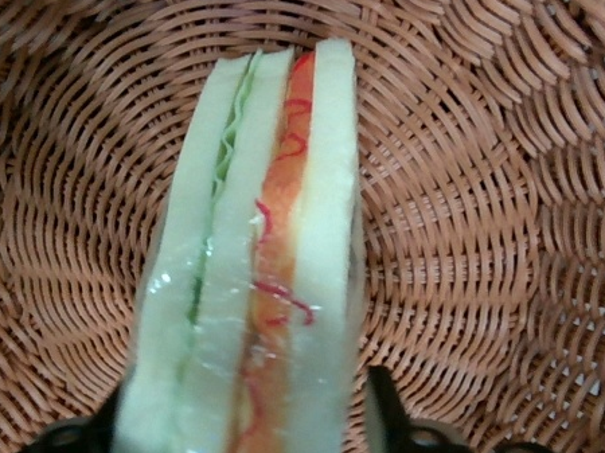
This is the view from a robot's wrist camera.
Check whether the camera can see a sandwich. Yes
How much distance separates the camera from pixel <198, 128>, in m? A rough figure will do. Digits only. 0.16
Where in the image can you see a tape measure? (Use 'n/a' if it's out of view.) n/a
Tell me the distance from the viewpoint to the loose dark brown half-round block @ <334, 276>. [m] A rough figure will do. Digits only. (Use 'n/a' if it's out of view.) n/a
